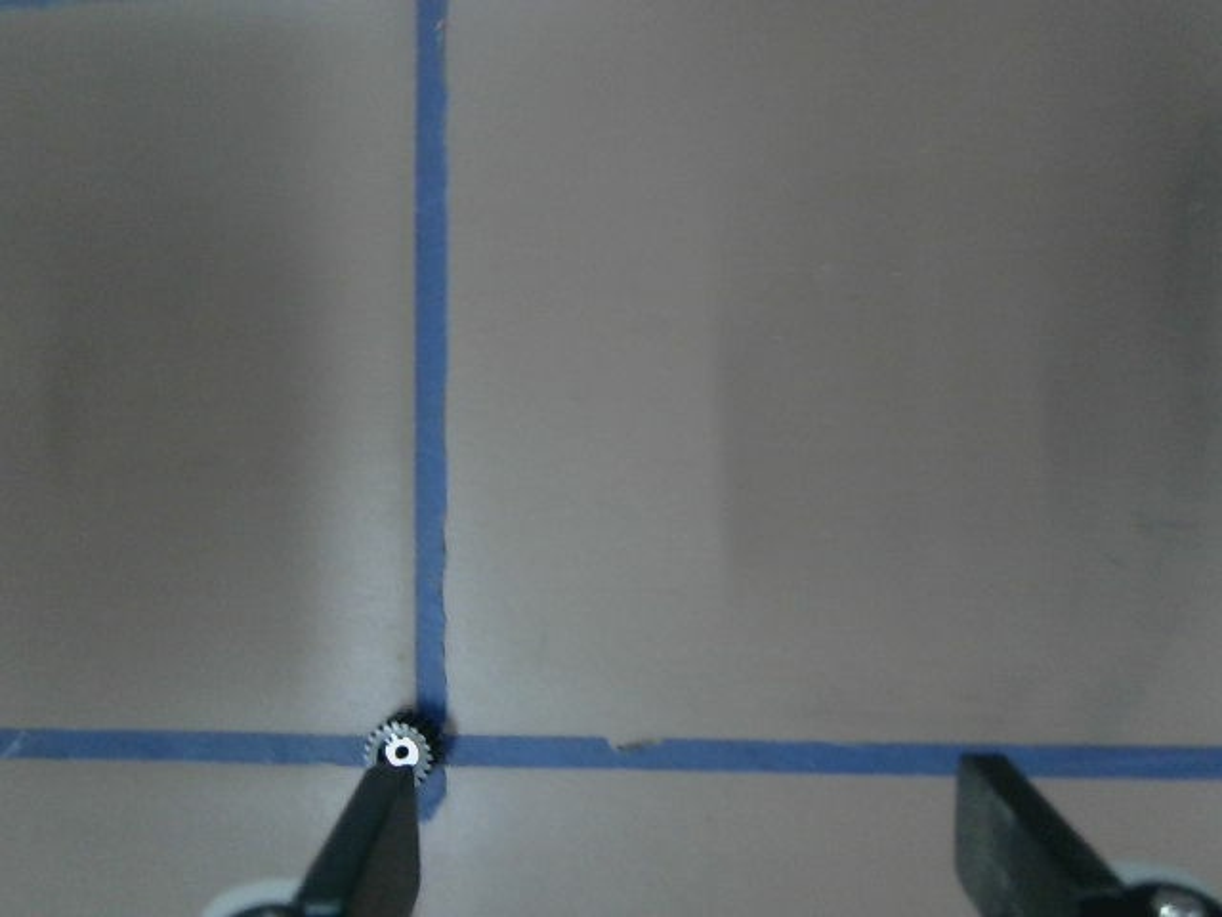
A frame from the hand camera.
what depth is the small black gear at 27.2 centimeters.
